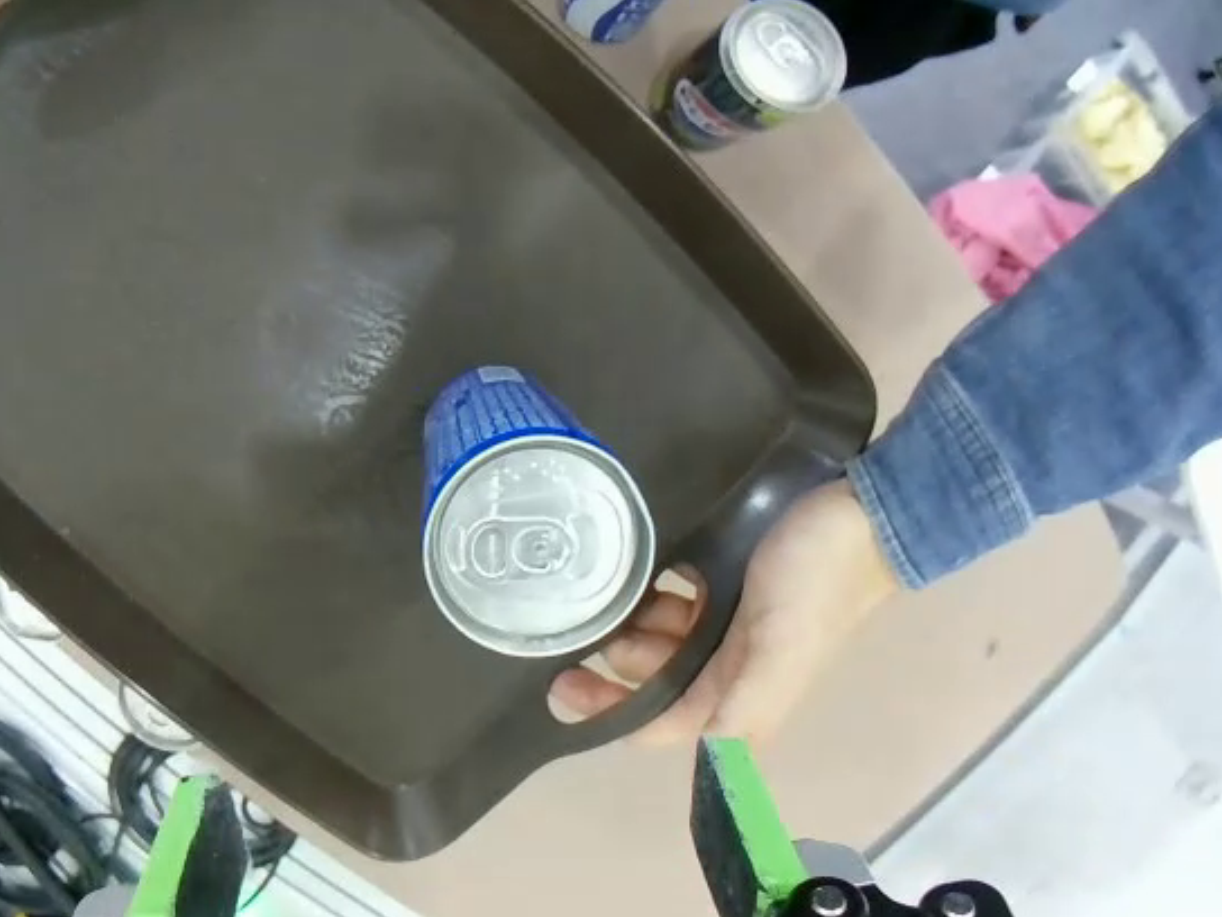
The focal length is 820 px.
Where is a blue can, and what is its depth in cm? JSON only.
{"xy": [531, 538], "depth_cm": 17.9}
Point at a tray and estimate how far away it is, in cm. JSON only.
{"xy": [147, 333], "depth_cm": 27.9}
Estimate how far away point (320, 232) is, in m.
0.274
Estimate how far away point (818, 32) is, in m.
0.287
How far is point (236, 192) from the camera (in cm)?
26.4
